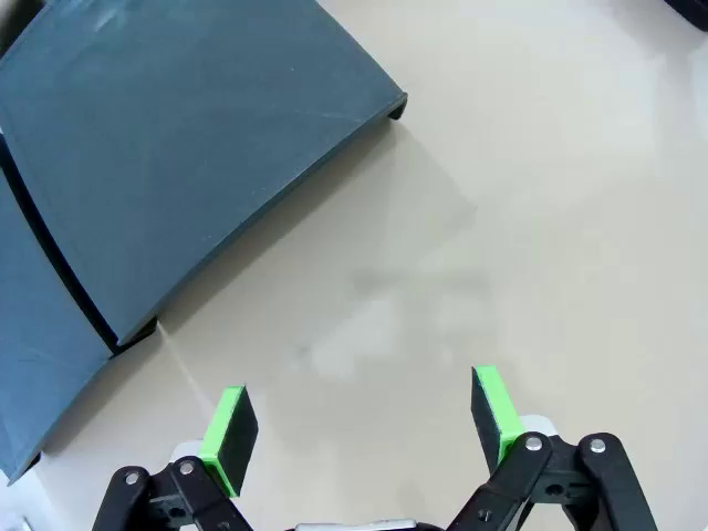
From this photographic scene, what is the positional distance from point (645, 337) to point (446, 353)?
0.451 ft

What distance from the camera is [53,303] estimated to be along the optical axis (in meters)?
0.20

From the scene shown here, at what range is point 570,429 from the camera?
218 millimetres

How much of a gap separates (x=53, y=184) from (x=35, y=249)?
0.144ft

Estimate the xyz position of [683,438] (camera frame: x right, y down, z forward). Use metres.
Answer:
(0.232, 0.119, 0.201)

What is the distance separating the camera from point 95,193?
0.20 meters

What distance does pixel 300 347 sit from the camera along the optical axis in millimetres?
250

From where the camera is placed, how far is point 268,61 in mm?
191

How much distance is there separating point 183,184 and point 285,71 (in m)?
0.08

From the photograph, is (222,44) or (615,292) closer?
(222,44)

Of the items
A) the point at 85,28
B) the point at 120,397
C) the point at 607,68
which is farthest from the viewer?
the point at 120,397

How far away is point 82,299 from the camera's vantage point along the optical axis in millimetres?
207

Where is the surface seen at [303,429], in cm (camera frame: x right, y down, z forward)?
(-3.5, 10.2, 24.4)

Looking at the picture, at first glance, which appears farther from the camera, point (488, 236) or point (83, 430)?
point (83, 430)

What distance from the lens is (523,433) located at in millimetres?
97

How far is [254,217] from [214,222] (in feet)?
0.07

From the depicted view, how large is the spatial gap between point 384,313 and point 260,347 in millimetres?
84

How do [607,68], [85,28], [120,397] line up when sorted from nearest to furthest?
[85,28] < [607,68] < [120,397]

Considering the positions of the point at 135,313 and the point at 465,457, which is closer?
the point at 135,313

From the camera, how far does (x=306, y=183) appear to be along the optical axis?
26.0cm

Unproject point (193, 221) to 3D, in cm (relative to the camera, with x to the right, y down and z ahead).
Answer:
(-8.7, -2.7, 19.9)

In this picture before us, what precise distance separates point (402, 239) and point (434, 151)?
0.06 m

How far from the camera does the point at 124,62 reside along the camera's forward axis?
7.50 inches
